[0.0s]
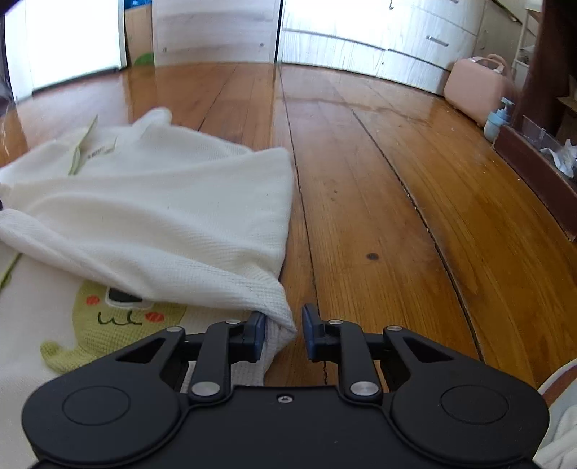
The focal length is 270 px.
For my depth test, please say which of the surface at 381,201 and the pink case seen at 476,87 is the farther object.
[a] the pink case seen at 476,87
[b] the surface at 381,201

[a] the pink case seen at 476,87

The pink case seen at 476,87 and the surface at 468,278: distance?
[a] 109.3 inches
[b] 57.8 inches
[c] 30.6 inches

[c] 30.6 inches

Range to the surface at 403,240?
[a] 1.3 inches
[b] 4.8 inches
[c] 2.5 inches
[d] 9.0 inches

[d] 9.0 inches

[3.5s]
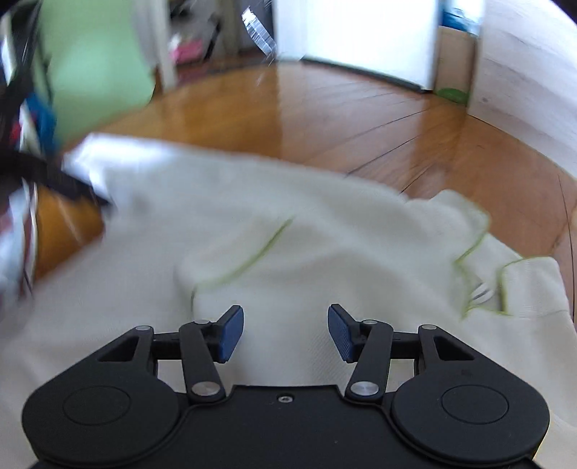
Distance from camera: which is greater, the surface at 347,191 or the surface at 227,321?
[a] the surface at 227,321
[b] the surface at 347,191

[b] the surface at 347,191

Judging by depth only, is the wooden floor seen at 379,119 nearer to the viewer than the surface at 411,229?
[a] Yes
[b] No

[b] No

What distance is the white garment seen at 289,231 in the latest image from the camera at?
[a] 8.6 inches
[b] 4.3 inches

[a] 8.6 inches

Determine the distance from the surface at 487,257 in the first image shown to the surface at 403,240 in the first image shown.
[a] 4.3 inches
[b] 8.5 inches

[a] 4.3 inches

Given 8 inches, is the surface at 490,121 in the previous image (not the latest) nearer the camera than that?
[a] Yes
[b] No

[b] No

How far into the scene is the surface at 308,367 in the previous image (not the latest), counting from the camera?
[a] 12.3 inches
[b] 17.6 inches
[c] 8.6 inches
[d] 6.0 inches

[d] 6.0 inches

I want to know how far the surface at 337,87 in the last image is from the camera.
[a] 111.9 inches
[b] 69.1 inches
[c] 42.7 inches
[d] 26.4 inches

[d] 26.4 inches

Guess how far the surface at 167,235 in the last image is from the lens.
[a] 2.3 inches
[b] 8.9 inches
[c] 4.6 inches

[b] 8.9 inches

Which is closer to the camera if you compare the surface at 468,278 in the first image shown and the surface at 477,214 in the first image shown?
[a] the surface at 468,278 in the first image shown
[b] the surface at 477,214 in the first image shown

[a] the surface at 468,278 in the first image shown

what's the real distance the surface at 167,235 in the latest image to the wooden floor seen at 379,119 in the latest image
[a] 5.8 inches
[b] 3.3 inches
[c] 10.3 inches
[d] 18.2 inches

[d] 18.2 inches

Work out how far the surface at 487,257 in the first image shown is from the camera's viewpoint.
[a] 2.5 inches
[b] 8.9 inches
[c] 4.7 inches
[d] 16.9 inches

[b] 8.9 inches

